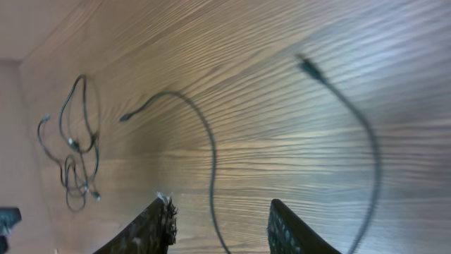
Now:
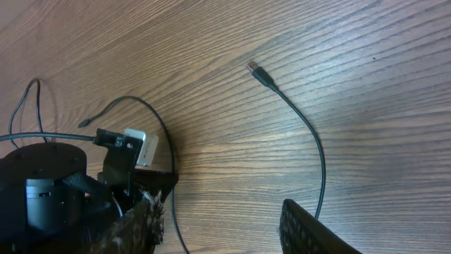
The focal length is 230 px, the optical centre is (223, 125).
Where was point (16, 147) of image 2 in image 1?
[64, 139]
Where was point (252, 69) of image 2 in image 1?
[298, 61]
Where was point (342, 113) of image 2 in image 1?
[403, 108]
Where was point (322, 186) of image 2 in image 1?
[375, 187]
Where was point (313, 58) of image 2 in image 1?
[369, 47]
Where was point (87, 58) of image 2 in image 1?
[129, 55]
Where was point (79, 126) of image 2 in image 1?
[120, 120]
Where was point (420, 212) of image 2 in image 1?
out of view
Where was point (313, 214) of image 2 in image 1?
[364, 217]
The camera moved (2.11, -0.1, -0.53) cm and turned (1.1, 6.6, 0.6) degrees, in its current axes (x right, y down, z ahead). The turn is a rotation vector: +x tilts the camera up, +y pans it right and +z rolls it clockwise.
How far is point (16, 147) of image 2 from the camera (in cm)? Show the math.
Match in image 1: (64, 139)
Lens distortion: small
Without the rotation = (64, 139) rotated by (-1.1, -6.6, -0.6) degrees = (21, 147)
Disparity in x = 21 − 16 = 5 px, too small to triangulate
Depth by eye ≈ 62.3 cm
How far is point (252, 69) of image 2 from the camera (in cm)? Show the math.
Match in image 1: (298, 61)
Lens distortion: small
Without the rotation = (298, 61) rotated by (-1.1, -6.6, -0.6) degrees = (269, 67)
Disparity in x = 269 − 252 = 17 px
Pixels from centre = 269 − 223 = 46 px
Depth = (focal length × move right − pixels from centre × move ahead) / disparity = (230 × 2.11 − 46 × (-0.53)) / 17 = (485.3 − (-24.38)) / 17 = 509.68 / 17 = 30.0 cm
